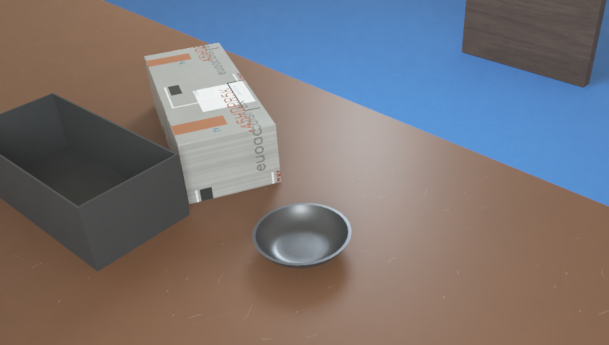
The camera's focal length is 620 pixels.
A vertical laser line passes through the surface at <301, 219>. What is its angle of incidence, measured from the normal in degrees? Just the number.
38
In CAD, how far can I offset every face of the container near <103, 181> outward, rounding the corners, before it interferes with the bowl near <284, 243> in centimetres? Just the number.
8.6
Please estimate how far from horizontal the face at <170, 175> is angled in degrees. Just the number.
90
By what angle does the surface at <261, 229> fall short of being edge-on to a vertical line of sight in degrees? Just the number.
34
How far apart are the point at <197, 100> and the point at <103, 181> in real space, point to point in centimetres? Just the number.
13.9
